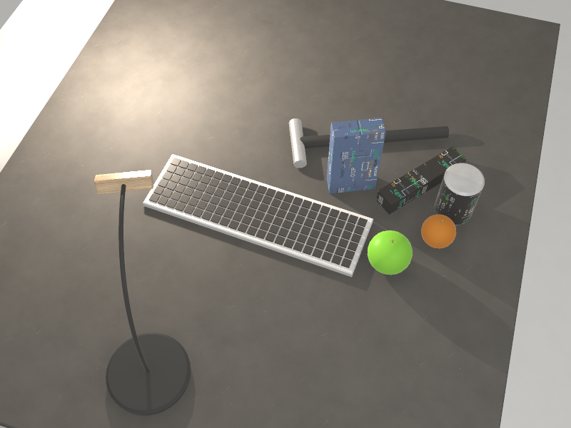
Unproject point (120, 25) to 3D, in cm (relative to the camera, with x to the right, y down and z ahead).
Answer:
(-39.3, -45.0, 162.5)

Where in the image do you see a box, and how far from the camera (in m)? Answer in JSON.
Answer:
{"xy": [355, 155], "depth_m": 1.264}

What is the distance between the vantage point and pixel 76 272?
1.27 meters

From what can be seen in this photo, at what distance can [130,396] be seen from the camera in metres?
1.13

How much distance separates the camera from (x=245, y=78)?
1533mm

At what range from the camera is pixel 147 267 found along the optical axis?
4.192 feet

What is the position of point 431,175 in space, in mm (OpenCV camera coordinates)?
(288, -77, 1343)

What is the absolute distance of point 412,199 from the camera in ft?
4.43

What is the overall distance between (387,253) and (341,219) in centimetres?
14.0

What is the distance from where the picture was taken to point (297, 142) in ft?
4.60

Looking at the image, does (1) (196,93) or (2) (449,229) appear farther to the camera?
(1) (196,93)

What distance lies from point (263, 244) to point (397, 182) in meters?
0.29

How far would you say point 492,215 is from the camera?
133.5 cm

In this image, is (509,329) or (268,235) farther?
(268,235)

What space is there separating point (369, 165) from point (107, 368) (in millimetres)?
600

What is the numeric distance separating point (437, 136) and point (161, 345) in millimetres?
702

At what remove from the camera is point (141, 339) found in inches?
46.55
